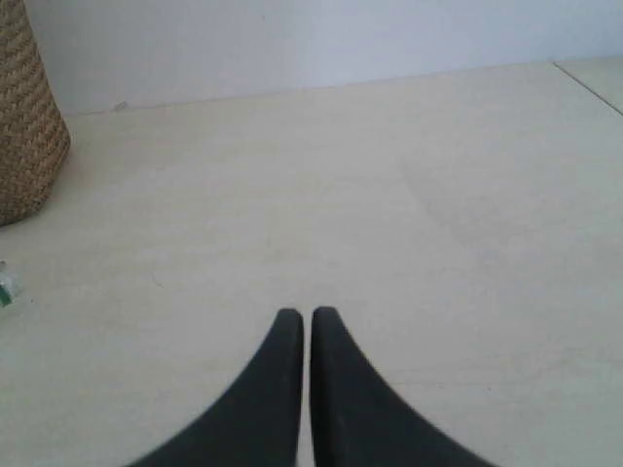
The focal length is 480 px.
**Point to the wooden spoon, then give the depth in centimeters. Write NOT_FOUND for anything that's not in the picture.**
NOT_FOUND

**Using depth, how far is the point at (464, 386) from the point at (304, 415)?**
19.9 cm or so.

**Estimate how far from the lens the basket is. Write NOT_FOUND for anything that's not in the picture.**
46.7 cm.

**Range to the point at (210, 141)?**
About 55.1 cm from the camera.

